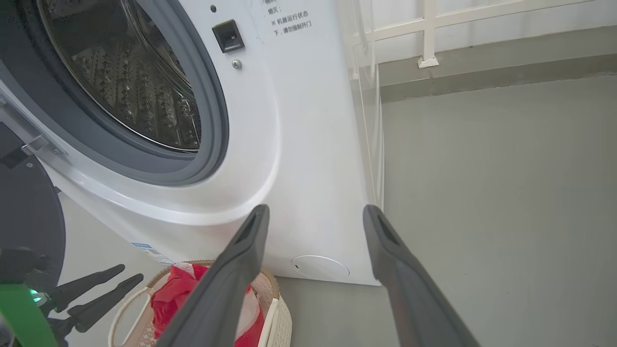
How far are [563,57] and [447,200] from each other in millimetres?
673

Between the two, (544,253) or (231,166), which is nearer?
(231,166)

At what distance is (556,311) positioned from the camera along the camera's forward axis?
0.325m

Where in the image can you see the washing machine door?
[26,217]

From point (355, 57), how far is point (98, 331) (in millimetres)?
779

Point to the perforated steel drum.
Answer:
(130, 81)

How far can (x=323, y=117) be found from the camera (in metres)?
0.198

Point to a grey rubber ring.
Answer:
[212, 120]

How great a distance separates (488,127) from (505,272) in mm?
445

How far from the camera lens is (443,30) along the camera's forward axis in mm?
878

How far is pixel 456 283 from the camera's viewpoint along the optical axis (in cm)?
39.5

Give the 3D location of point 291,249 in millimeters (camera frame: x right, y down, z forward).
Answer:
(-26, 123, 373)

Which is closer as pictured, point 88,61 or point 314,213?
point 314,213

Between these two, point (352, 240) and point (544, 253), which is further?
point (544, 253)

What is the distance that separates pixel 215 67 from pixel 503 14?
3.179 ft

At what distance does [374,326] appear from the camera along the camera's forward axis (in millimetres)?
382

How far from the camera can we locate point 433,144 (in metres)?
0.670

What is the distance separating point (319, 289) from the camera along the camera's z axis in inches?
17.75

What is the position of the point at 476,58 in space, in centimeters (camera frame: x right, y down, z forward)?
(61.1, -41.0, 83.7)

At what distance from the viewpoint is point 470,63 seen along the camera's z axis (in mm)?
822
